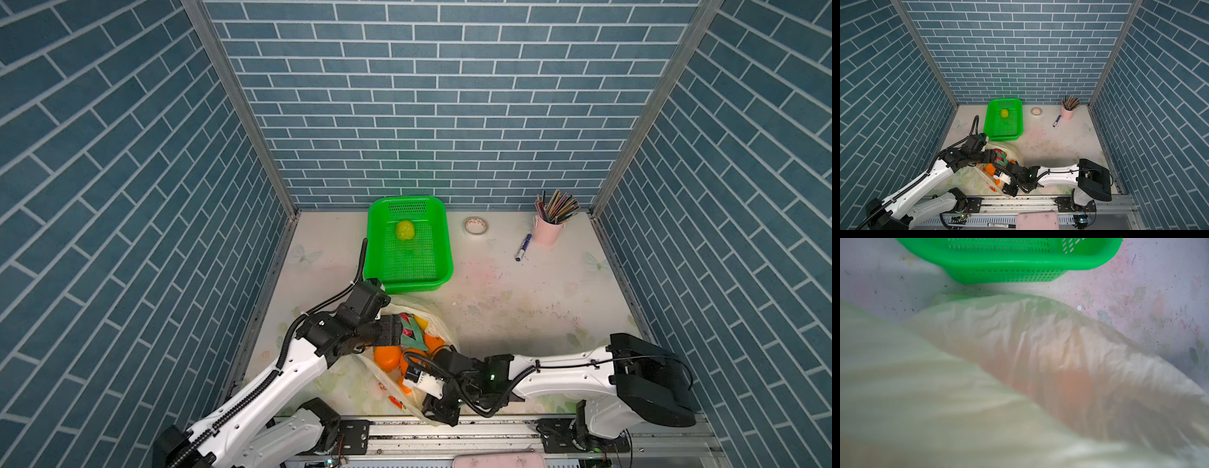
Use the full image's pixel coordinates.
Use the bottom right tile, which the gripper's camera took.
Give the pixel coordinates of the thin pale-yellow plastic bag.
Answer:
[951, 399]

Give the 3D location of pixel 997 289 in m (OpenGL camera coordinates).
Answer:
(-0.046, 0.097, -0.233)

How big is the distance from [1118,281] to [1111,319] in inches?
3.25

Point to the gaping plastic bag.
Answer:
(1036, 335)

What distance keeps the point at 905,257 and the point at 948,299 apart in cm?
7.7

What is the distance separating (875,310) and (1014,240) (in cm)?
23.2

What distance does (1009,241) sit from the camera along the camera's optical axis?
247 mm

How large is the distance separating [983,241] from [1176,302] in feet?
1.546

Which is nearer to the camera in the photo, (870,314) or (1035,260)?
(1035,260)

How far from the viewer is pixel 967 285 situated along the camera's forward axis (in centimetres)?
21.9

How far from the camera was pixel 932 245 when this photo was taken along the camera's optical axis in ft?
0.405

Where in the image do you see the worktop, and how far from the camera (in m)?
(1144,281), 0.352 m

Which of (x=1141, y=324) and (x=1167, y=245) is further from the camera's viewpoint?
(x=1167, y=245)

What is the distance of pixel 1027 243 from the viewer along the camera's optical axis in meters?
0.257

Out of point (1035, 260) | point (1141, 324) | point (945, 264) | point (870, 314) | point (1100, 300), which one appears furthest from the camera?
point (1141, 324)

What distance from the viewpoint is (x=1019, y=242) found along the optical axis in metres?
0.252

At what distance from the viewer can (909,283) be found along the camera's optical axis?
0.641 ft

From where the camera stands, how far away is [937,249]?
0.403ft

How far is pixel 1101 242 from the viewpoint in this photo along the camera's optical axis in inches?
7.67

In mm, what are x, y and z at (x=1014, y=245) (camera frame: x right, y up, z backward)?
(-19, 170, -248)
